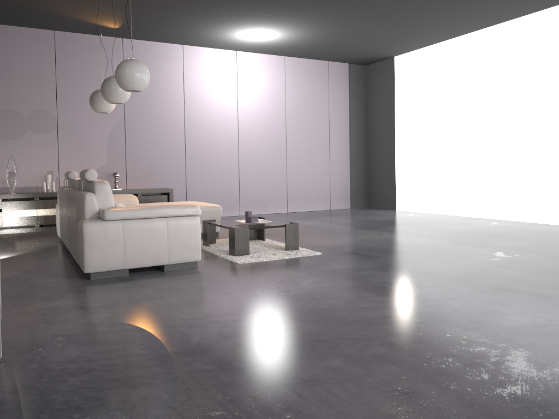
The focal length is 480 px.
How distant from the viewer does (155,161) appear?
319 inches

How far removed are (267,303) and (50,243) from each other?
12.6 feet

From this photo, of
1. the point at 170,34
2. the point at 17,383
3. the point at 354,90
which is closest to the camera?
the point at 17,383

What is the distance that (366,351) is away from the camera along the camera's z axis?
2.16 m

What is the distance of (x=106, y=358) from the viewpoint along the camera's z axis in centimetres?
213

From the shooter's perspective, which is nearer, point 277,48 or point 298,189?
point 277,48

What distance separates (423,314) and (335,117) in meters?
7.44

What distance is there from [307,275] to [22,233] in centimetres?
482

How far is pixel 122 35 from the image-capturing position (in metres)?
7.64

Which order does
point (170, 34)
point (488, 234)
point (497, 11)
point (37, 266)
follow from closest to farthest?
point (37, 266) → point (488, 234) → point (497, 11) → point (170, 34)

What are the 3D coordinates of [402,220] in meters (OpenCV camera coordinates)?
(1.94, 0.55, 7.66)

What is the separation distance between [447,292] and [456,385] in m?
1.41

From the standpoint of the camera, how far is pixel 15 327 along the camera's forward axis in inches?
102

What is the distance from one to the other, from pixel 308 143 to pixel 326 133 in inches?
19.2

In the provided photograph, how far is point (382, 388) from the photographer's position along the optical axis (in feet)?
5.88

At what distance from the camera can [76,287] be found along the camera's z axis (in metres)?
3.46

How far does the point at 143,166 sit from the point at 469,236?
16.8 ft

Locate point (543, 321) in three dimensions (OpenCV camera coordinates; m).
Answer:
(1.38, 0.71, 2.53)

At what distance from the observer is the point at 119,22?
276 inches

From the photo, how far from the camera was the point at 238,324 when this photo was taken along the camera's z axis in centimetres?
257

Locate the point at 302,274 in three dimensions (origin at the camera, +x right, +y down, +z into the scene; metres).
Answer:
(0.18, 0.69, 3.79)

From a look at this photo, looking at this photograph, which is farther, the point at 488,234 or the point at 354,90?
the point at 354,90

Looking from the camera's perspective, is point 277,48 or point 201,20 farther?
point 277,48
